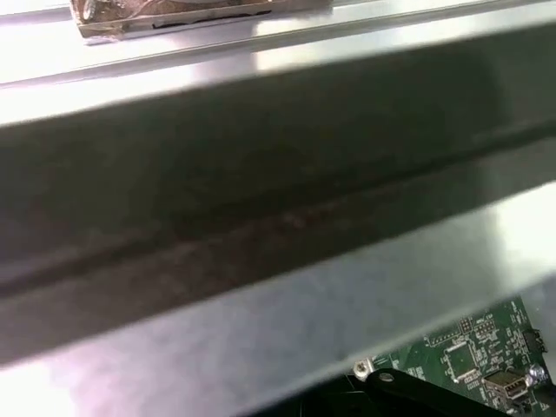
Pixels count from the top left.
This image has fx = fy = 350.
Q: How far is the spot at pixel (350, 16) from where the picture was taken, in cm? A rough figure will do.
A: 22
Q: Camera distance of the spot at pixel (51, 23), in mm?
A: 189
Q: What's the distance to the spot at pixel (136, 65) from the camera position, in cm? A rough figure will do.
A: 19
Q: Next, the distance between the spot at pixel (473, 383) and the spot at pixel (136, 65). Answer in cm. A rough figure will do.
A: 26
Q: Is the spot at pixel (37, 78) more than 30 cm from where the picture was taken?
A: no
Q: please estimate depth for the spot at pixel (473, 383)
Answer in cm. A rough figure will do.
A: 19
